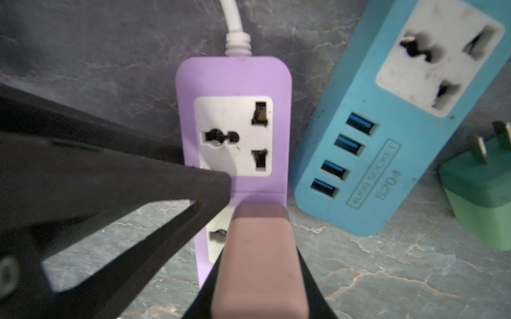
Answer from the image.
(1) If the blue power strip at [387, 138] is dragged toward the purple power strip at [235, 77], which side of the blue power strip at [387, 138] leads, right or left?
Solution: left
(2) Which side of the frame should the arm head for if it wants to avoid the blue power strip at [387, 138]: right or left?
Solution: left
